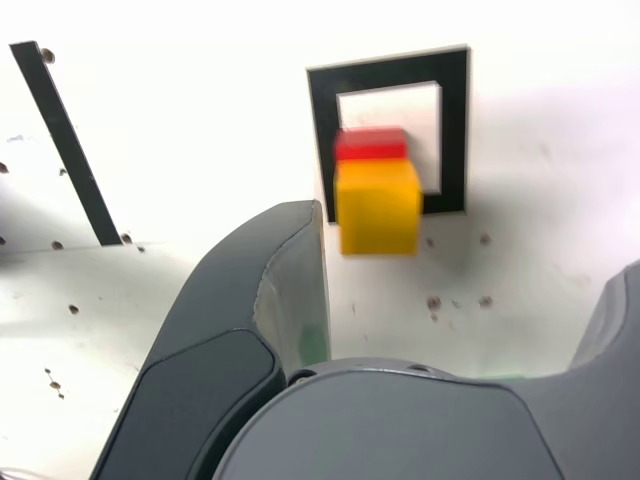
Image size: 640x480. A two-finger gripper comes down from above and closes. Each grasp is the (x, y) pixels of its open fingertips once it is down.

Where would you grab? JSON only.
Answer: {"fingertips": [[321, 196], [433, 187]]}

